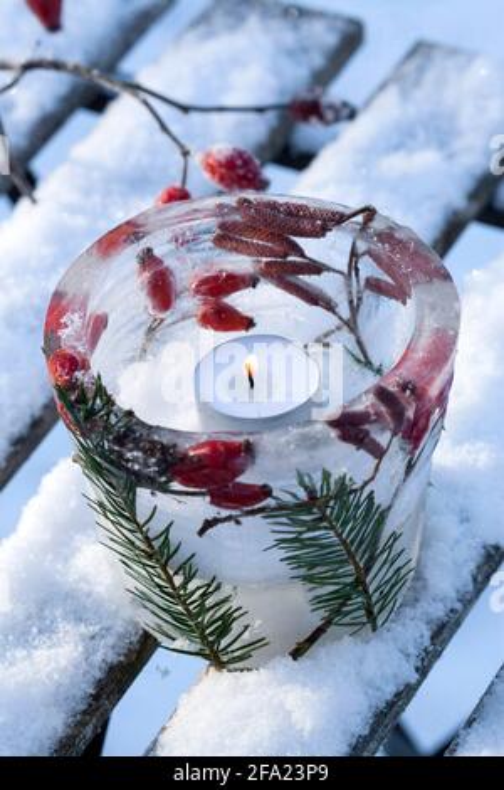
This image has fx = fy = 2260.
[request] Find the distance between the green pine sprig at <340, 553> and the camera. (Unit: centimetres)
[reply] About 65.7cm.
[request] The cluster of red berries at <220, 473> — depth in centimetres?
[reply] About 63.0cm.
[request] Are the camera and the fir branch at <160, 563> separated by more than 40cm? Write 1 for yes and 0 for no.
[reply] 1
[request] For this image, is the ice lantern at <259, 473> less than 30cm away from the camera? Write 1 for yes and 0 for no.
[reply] 0
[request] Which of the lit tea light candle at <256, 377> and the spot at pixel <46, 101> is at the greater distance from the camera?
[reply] The spot at pixel <46, 101>.
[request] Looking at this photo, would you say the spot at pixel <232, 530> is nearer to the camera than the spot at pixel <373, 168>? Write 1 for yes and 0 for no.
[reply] 1
